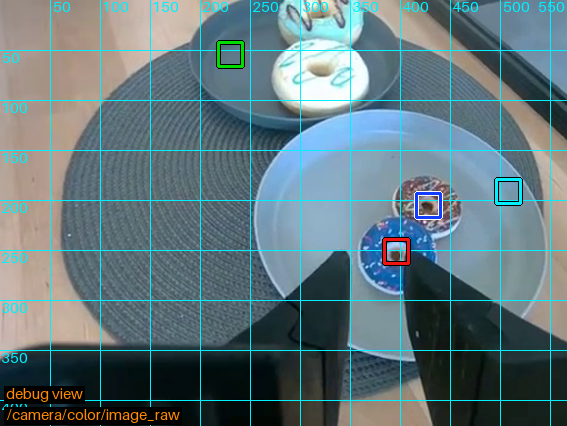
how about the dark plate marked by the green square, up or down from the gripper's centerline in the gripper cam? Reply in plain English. In the gripper's camera frame, the direction toward the dark plate marked by the green square is up.
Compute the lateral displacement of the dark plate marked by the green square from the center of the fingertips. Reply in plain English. Relative to the jaws, the side-to-side position of the dark plate marked by the green square is 11.9 cm left.
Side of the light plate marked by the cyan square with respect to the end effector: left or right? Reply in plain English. To bring the tool in line with the light plate marked by the cyan square, nudge it right.
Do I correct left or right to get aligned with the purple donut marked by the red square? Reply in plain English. The purple donut marked by the red square is positioned to the gripper's right.
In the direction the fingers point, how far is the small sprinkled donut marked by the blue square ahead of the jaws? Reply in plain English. The fingertips would come level with the small sprinkled donut marked by the blue square after a forward move of 15.9 cm.
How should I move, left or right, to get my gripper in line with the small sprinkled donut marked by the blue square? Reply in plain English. Horizontally, the small sprinkled donut marked by the blue square is offset from the gripper to the right.
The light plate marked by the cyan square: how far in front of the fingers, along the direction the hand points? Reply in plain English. The axial distance from the jaws to the light plate marked by the cyan square is 17.5 cm.
